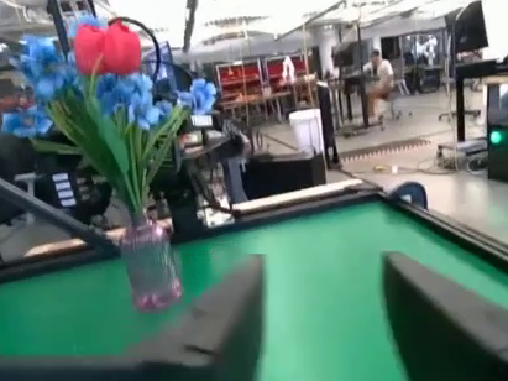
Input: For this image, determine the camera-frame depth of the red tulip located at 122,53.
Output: Roughly 44.2 cm
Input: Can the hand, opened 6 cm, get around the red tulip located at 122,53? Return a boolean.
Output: True
